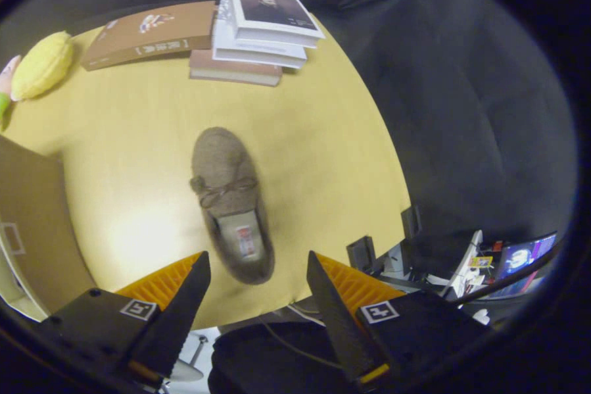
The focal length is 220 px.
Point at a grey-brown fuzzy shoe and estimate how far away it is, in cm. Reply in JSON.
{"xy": [224, 182], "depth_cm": 23.9}
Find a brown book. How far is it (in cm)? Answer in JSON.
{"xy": [209, 69], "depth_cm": 31.5}
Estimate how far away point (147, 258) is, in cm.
25.3
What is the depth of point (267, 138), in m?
0.35
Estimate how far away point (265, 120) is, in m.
0.36
